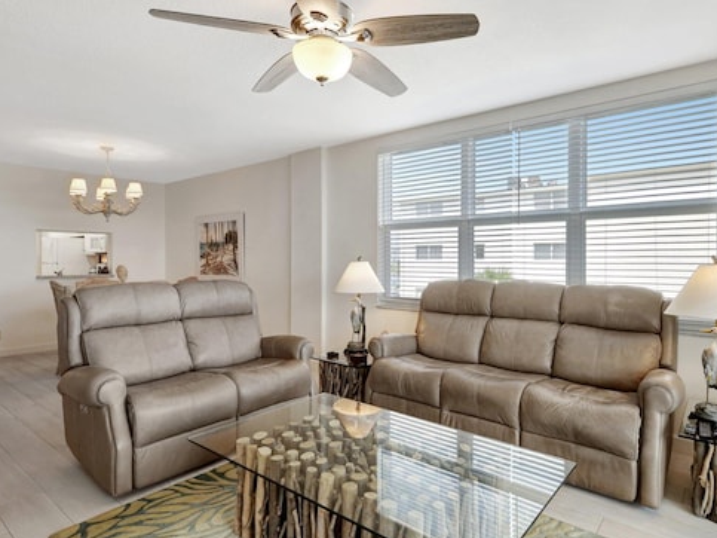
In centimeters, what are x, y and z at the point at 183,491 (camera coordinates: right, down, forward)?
(-97, 124, 254)

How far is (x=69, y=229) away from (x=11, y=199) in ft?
2.38

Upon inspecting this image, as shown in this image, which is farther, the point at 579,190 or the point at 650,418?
the point at 579,190

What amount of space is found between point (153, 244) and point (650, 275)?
22.8 ft

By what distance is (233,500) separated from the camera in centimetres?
241

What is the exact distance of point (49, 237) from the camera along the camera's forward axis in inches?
252

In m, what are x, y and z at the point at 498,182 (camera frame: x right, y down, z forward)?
(1.20, -0.75, 3.69)

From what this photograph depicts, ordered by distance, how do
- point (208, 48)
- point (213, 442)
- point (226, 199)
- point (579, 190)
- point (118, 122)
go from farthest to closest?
point (226, 199), point (118, 122), point (579, 190), point (208, 48), point (213, 442)

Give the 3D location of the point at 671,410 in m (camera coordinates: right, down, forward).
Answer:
(1.63, 0.74, 2.17)

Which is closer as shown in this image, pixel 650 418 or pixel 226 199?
pixel 650 418

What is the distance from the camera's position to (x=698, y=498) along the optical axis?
82.8 inches

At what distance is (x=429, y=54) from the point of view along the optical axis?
271 centimetres

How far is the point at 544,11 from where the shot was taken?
7.22 feet

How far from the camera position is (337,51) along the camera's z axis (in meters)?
1.77

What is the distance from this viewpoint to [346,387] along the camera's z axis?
12.0ft

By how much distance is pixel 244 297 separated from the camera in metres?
3.82

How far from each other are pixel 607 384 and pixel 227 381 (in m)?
2.45

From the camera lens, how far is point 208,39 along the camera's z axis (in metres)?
2.60

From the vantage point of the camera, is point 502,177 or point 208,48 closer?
point 208,48

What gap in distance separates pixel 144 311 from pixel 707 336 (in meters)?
3.80

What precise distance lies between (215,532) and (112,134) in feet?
13.1

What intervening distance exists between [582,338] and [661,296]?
0.55 meters

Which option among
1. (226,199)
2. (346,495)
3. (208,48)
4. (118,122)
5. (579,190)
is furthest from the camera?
(226,199)
